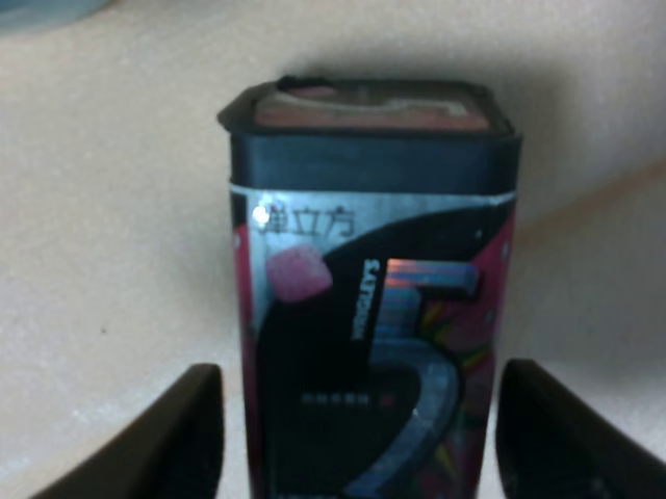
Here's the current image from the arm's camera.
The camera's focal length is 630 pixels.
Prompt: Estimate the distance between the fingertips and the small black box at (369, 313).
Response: 1.3 in

